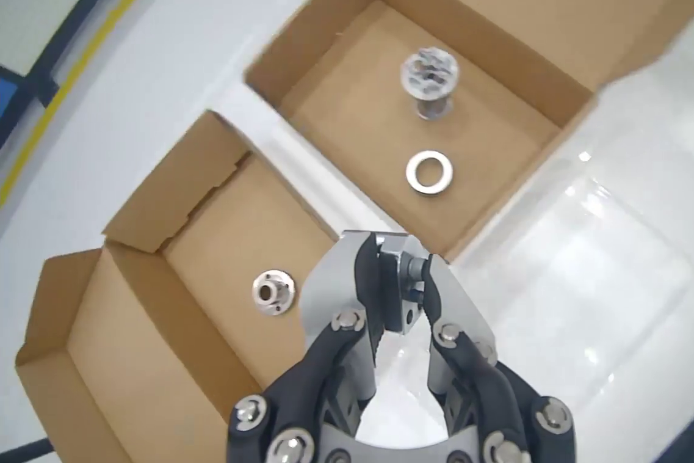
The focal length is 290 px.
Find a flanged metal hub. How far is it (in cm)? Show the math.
Location: (276, 292)
Opposite edges: (274, 269), (274, 315)
Size in pixels = 315 - 269 = 46 px
Physical size: about 5.7 cm
Depth = focal length * physical size / size in pixels = 290 * 5.7 / 46 = 35.9 cm
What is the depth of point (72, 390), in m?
0.380
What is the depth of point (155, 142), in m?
0.537
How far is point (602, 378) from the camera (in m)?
0.298
